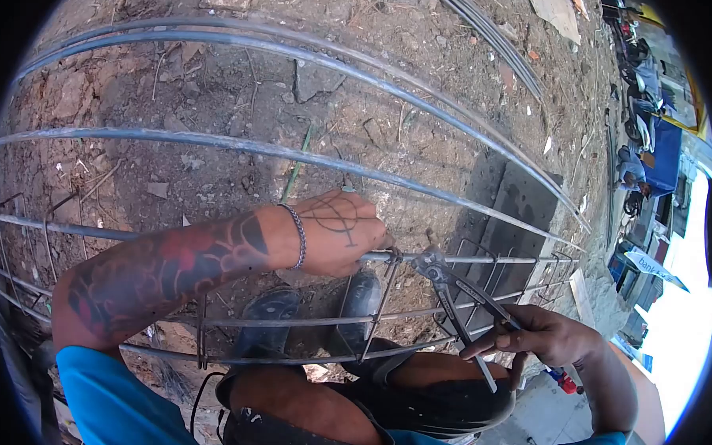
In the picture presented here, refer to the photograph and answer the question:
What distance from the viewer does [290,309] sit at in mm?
445

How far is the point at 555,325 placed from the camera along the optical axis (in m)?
0.155

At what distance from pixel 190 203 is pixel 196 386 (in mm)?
522

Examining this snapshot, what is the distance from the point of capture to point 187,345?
1.354ft

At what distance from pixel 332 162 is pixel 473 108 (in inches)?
20.22

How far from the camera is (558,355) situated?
0.455 ft

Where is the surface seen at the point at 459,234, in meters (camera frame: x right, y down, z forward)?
(0.305, 0.034, 0.671)

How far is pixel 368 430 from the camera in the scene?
13.9 cm

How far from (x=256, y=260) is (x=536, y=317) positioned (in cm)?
25.1

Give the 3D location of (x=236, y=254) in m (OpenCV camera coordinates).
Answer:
(-0.077, 0.020, 0.143)

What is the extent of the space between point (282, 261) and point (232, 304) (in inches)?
14.11

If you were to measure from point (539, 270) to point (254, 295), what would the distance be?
28.22 inches

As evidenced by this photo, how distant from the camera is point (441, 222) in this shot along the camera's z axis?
0.588 m

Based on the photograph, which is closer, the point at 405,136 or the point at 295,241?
the point at 295,241

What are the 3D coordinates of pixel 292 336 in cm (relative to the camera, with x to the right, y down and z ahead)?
(-15.1, 26.7, 51.7)

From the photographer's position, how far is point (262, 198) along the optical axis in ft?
1.295

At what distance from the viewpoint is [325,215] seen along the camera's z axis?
195mm

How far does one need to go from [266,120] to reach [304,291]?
34.0 cm

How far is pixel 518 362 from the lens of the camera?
19.6 cm
